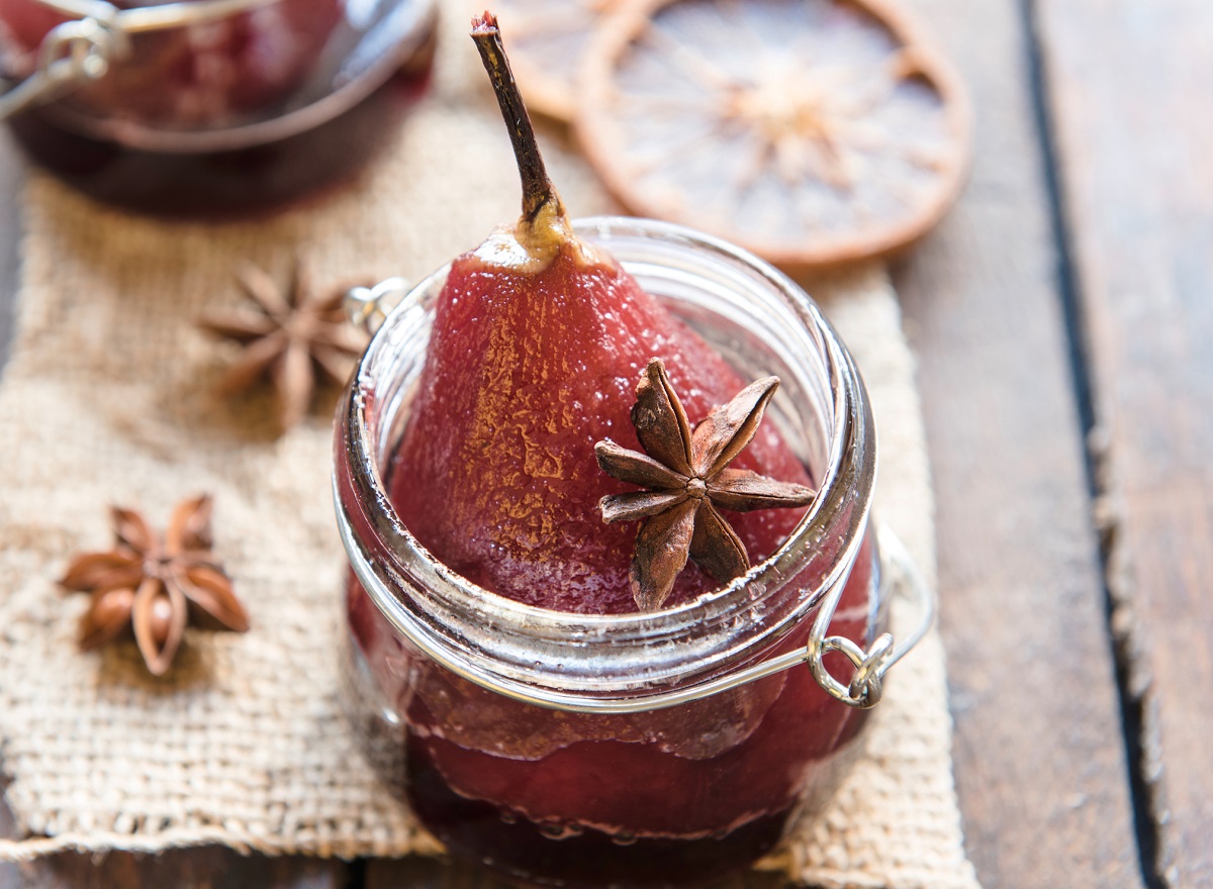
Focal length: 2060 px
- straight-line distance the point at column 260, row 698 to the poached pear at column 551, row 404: 4 in.
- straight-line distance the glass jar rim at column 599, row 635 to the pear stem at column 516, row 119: 3 in.
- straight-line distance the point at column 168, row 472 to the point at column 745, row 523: 6 in.
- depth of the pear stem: 12 in.
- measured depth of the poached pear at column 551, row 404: 12 in.
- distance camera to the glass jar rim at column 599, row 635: 12 in.
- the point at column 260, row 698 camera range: 16 in.
